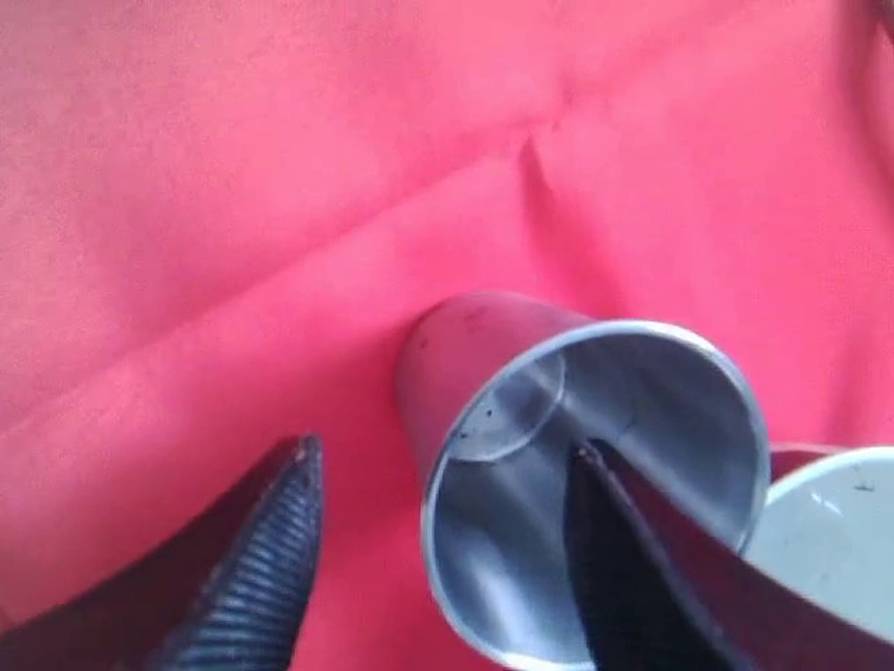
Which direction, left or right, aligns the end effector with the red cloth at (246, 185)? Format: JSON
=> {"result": "left"}
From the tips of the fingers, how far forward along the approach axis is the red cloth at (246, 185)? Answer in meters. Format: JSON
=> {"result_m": 0.08}
